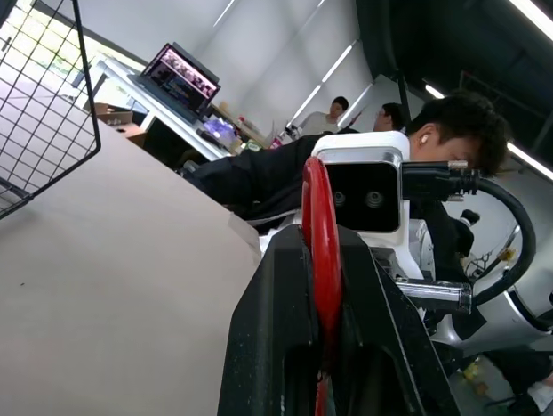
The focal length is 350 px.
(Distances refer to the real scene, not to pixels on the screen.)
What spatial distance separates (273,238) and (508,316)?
1.069 ft

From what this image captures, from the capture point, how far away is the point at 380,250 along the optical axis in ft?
0.551

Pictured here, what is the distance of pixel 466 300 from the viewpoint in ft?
0.503

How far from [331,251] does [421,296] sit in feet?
0.384

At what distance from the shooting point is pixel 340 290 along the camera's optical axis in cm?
6.4

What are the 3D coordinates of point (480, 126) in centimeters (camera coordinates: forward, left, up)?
(79.3, -46.5, 18.5)

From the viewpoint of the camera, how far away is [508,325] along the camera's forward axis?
31.4 centimetres

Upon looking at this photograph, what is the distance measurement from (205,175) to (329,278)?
800 millimetres

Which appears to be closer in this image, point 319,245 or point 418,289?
point 319,245

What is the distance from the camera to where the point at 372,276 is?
0.222ft

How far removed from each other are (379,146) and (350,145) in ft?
0.050

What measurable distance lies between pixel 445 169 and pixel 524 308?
243 mm

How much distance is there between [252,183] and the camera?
0.857 meters

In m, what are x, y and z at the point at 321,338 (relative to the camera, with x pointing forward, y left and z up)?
(0.063, -0.008, -0.024)

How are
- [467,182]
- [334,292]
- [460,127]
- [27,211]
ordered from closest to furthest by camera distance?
[334,292]
[467,182]
[27,211]
[460,127]

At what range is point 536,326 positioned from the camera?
0.309 m

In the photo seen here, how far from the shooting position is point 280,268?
69 millimetres

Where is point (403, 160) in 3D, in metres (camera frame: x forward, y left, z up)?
(0.158, -0.057, 0.021)

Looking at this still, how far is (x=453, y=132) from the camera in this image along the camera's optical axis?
81.2 cm

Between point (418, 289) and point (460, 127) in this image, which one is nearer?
point (418, 289)

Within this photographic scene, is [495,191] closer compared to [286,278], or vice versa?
[286,278]

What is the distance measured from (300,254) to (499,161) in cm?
89.5

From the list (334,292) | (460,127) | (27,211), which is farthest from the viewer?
(460,127)
